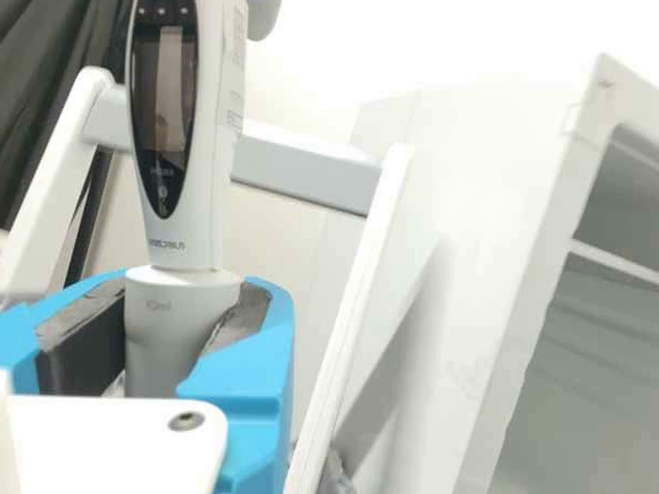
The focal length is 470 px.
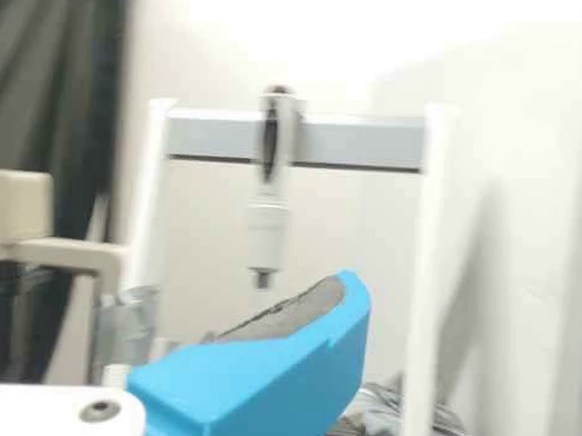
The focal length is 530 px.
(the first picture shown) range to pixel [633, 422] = 47.8 cm.
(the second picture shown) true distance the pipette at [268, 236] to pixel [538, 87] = 26.0 cm.
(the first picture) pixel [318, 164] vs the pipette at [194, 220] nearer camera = The pipette at [194, 220].
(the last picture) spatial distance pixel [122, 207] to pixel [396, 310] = 96.2 cm.
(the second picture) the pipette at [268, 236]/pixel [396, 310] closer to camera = The pipette at [268, 236].
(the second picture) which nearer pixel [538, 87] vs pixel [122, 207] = Pixel [538, 87].
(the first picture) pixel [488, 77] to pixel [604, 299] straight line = 28.1 cm.
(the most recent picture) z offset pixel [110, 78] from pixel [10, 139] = 19.7 cm.
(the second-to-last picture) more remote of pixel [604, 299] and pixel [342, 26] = Pixel [342, 26].
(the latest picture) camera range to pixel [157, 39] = 138.6 cm.
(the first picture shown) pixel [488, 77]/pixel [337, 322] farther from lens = Pixel [488, 77].
